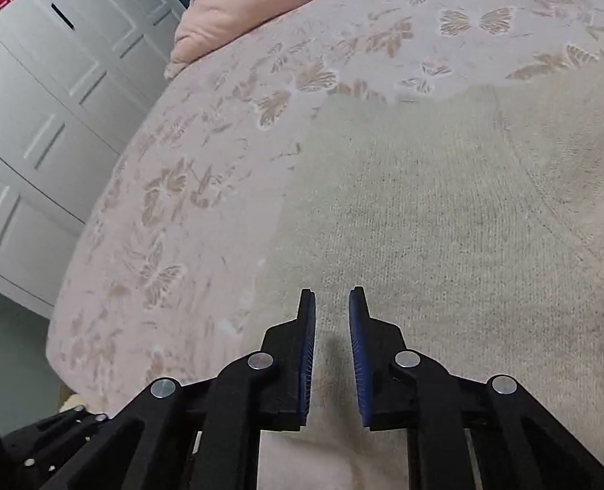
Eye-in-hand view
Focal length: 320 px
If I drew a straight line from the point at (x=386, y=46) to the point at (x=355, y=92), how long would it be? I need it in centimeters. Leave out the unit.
10.9

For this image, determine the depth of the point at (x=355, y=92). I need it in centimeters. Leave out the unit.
34.9

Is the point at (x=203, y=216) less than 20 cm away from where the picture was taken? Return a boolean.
False

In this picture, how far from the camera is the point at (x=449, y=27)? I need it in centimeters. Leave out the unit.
32.6

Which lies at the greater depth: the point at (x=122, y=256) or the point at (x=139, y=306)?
point at (x=122, y=256)

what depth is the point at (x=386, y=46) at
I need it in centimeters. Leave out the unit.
37.1

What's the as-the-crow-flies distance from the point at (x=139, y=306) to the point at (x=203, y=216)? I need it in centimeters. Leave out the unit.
14.6

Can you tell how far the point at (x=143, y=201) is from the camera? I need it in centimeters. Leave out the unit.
52.1

